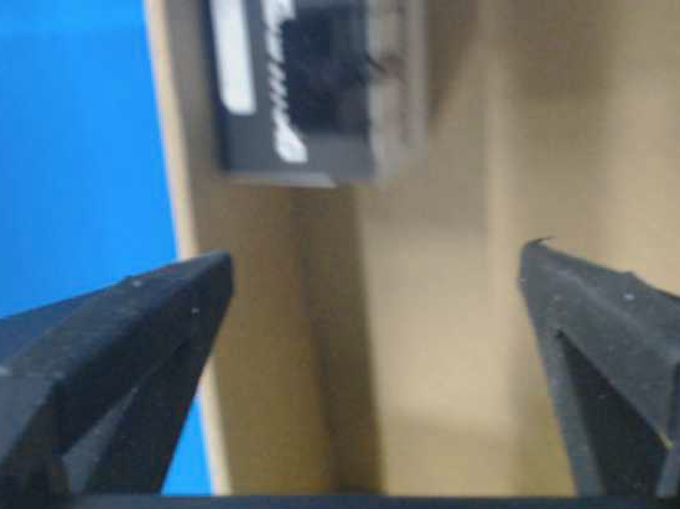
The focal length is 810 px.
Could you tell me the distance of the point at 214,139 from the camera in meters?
0.236

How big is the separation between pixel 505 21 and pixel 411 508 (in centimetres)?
19.3

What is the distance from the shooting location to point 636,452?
123mm

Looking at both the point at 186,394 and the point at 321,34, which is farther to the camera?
the point at 321,34

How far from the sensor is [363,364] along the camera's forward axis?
29.3cm

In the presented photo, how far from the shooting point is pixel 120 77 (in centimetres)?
29.6

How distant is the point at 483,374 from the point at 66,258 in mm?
177

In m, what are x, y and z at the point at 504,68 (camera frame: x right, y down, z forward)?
(0.050, -0.056, 0.243)

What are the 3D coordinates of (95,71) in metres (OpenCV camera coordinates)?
(-0.091, -0.068, 0.300)

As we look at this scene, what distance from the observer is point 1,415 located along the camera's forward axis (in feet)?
0.261

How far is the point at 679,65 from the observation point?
0.225 meters

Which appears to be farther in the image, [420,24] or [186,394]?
[420,24]

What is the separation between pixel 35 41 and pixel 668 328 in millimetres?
275

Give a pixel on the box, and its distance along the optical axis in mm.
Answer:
(312, 65), 214 mm

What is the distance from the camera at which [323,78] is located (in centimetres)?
21.4

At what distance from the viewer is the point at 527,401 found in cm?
27.2

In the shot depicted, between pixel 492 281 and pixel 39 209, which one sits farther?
pixel 39 209

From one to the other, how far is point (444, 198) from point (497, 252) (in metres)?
0.024
